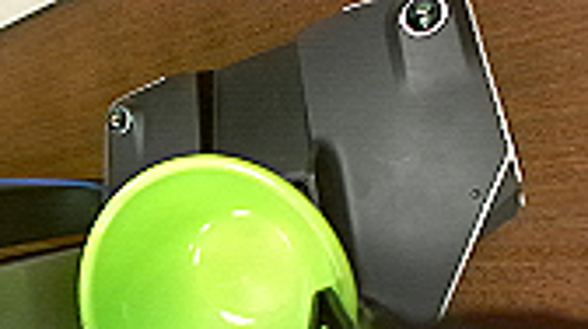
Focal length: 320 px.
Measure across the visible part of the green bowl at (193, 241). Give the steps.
Real span ≈ 11.3 cm
Edge pixels: (89, 241), (337, 241)
Span in the image = 337 - 89 = 248 px
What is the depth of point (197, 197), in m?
0.156
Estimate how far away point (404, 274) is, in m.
0.364
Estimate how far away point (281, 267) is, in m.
0.157
